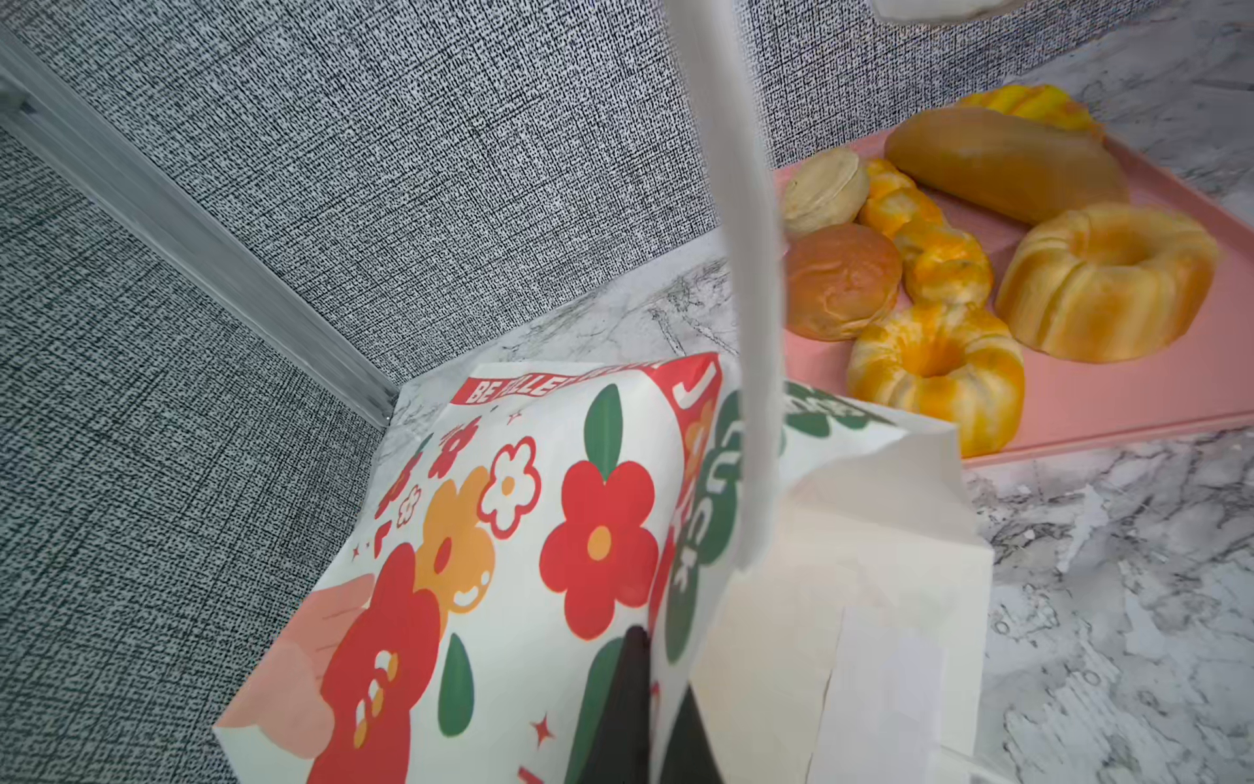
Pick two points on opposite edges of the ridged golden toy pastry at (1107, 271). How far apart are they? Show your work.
Actual size ≈ 8.9 cm
Endpoints: (1089, 361), (1122, 204)
Apparent size = sqrt((1122 - 1089)^2 + (361 - 204)^2) = 160 px
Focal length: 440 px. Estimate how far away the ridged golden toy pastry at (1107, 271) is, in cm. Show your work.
Depth = focal length * actual size / apparent size = 440 * 8.9 / 160 = 24.5 cm
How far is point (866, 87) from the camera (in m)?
0.48
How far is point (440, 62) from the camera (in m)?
0.40
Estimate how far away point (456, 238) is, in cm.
50.3
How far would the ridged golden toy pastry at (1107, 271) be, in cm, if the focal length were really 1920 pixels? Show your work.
Depth = focal length * actual size / apparent size = 1920 * 8.9 / 160 = 106.8 cm
